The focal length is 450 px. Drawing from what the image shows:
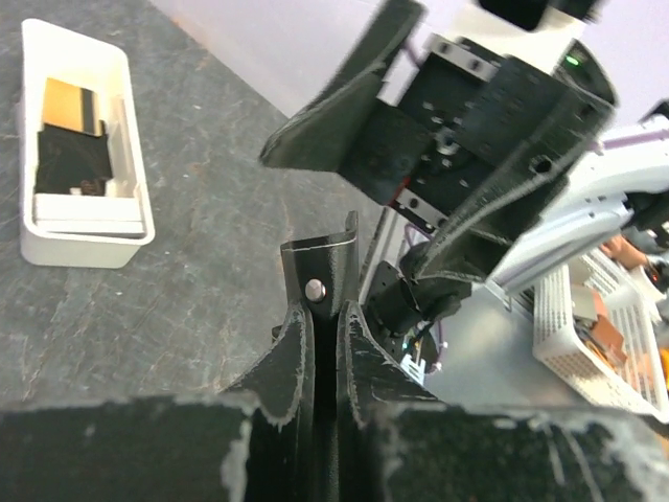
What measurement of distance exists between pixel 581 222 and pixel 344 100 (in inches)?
15.04

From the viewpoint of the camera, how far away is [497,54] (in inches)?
9.36

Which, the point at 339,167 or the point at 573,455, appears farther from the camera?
the point at 339,167

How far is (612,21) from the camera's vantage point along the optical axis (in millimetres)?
636

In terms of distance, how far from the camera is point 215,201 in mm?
560

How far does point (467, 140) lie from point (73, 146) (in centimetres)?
41.0

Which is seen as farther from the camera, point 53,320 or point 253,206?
point 253,206

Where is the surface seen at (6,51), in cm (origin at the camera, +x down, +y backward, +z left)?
(-22.0, -49.6, 36.3)

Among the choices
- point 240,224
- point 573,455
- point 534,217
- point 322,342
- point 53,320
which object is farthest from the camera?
point 240,224

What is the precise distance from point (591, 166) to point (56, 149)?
50.5cm

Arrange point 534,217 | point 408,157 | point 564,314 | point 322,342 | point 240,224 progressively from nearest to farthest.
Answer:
point 322,342
point 534,217
point 408,157
point 240,224
point 564,314

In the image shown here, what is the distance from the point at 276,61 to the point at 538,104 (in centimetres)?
62.9

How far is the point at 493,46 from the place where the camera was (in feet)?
0.786

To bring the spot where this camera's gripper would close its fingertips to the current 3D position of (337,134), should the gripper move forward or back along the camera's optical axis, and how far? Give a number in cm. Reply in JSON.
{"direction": "forward", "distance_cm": 8.5}

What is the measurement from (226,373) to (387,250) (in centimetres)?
36.7

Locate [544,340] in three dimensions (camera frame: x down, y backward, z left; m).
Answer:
(0.158, -0.798, -0.372)

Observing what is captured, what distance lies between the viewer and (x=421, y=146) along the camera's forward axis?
0.814 feet

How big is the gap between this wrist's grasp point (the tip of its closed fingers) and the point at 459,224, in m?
0.068

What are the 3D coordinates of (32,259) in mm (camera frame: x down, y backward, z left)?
(7, -378, 254)

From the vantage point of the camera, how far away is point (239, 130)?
2.209ft

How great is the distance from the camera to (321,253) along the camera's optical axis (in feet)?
0.430

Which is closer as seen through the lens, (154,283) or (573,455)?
(573,455)

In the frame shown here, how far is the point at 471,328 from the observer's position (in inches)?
29.31

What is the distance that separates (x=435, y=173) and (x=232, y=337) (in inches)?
11.66

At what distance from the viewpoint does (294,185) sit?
679mm

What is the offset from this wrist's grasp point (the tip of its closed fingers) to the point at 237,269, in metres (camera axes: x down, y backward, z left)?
(0.002, -0.371, 0.109)

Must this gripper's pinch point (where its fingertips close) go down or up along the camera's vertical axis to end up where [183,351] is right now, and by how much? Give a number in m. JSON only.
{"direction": "down", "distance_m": 0.076}
